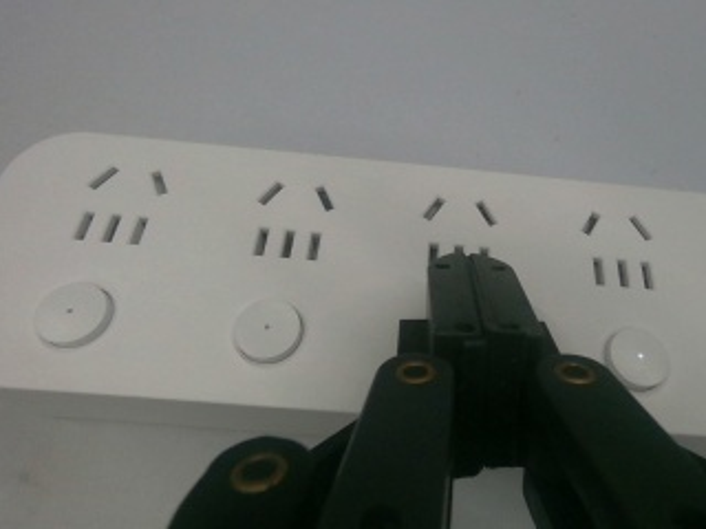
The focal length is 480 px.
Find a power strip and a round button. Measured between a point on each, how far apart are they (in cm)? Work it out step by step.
Power strip: pixel (186, 281), depth ≈ 11.0 cm
Round button: pixel (76, 311), depth ≈ 10.3 cm
Offset in the image plane ≈ 2.1 cm
Depth offset = 11.0 − 10.3 = 0.7 cm
Straight-line distance = √(offset in the image plane² + depth offset²) = √(2.1² + 0.7²) = 2.2 cm
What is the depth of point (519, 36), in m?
0.21
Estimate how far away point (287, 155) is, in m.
0.13
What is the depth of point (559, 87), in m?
0.20
